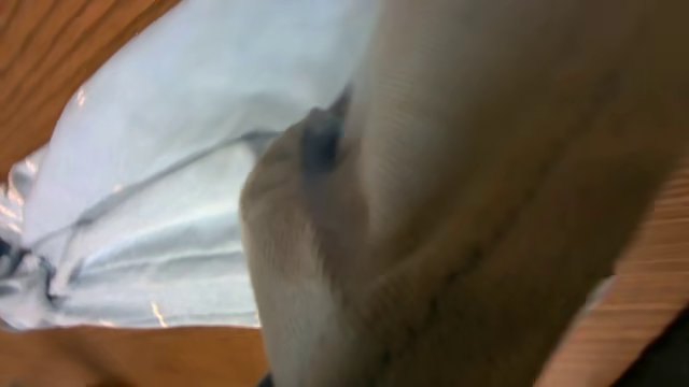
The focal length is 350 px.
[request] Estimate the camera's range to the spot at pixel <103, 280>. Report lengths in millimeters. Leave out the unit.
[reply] 327
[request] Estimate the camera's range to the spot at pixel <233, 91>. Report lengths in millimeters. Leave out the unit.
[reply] 166
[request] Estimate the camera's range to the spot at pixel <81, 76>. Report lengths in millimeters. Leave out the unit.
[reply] 192
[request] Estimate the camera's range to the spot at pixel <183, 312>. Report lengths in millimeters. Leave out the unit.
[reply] 318
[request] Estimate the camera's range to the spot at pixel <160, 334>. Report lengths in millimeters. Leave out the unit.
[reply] 379
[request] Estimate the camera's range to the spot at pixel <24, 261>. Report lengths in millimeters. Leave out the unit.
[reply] 337
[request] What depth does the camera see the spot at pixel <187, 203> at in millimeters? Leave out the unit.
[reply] 226
